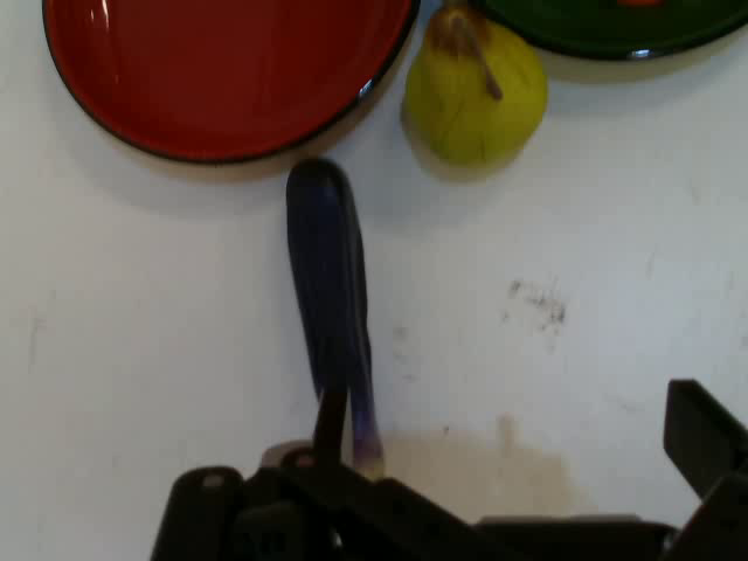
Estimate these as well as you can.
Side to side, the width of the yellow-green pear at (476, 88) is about 7.3 cm.
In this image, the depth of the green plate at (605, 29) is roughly 40.5 cm.
